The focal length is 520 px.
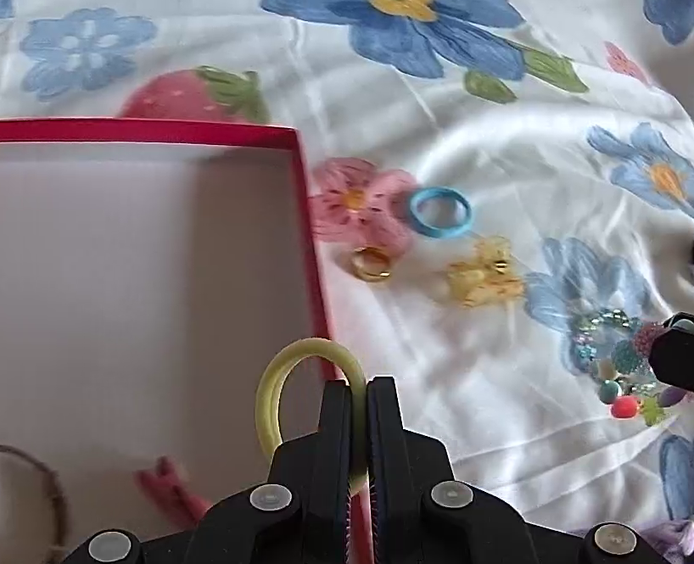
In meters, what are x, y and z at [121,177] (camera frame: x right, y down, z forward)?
(-0.120, -0.054, 0.262)

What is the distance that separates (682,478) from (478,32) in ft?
1.45

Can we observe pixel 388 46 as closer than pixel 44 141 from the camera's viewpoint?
No

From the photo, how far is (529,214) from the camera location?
0.34 m

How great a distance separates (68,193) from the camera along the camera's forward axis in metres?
0.25

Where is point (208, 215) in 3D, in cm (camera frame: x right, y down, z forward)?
(-7.0, -3.3, 26.1)

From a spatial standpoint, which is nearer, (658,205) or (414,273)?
(414,273)

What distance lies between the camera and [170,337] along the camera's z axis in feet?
0.72

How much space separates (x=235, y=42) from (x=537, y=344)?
1.025 feet

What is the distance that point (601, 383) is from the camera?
265 mm

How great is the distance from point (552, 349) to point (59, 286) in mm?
251

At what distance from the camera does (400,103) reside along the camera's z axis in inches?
14.69

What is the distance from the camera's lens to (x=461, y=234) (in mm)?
312

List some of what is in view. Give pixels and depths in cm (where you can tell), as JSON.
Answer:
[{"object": "gold ring", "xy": [373, 265]}, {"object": "blue ring", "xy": [439, 212]}, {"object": "pale yellow hair tie", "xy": [282, 376]}, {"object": "bracelet", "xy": [1, 516]}, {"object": "pink clip", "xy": [166, 486], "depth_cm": 17.7}]

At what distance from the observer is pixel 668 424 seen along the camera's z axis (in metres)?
0.25

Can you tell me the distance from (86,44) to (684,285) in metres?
0.49

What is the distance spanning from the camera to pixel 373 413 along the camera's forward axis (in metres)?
0.11

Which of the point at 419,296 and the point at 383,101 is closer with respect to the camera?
the point at 419,296
